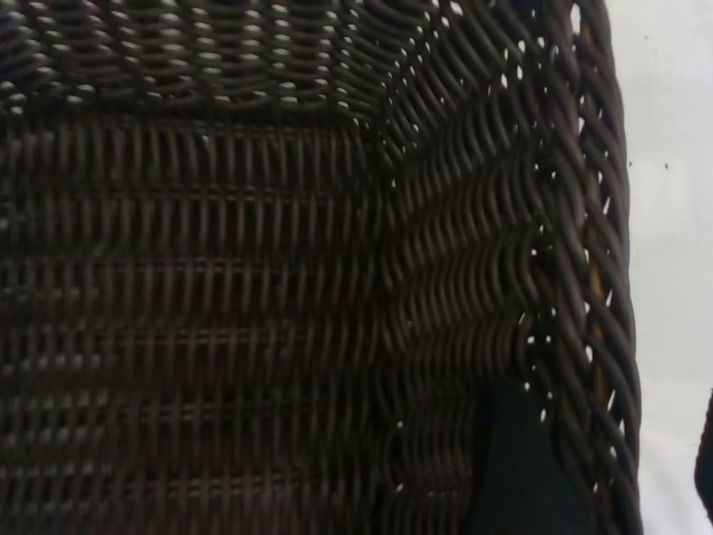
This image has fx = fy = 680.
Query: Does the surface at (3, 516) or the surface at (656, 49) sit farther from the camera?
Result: The surface at (656, 49)
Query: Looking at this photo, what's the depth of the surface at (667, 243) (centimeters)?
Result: Around 31.1 cm
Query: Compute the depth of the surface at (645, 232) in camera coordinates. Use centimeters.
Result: Around 31.0 cm
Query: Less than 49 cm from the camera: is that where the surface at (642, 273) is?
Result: Yes
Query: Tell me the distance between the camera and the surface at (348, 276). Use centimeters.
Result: Around 25.5 cm
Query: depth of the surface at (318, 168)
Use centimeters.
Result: Around 26.0 cm
